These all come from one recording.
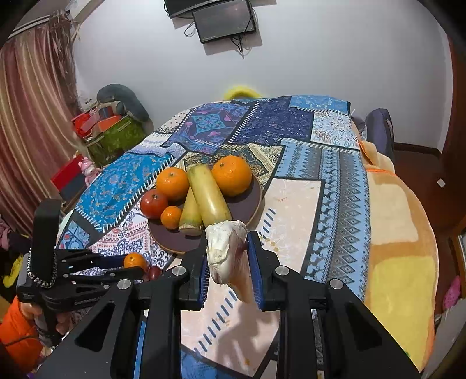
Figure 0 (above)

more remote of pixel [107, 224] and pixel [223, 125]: pixel [223, 125]
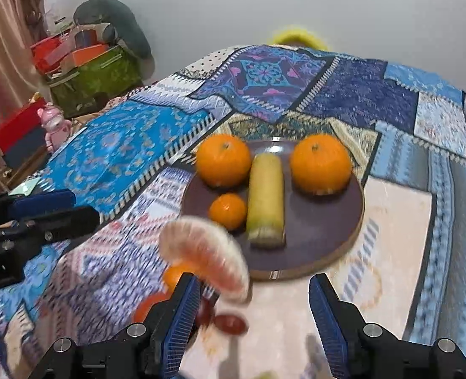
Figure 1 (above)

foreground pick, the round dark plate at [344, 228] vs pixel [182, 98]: the round dark plate at [344, 228]
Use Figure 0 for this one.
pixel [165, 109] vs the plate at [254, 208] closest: the plate at [254, 208]
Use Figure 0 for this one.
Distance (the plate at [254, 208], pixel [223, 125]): 0.359 m
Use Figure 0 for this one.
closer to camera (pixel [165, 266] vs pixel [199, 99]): pixel [165, 266]
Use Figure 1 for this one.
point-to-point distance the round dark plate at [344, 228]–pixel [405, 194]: 0.111 m
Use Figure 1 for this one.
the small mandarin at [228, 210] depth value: 0.247 m
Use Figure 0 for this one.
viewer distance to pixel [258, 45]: 0.910 m
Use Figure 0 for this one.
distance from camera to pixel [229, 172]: 0.264 m
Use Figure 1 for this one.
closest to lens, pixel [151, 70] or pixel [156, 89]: pixel [156, 89]
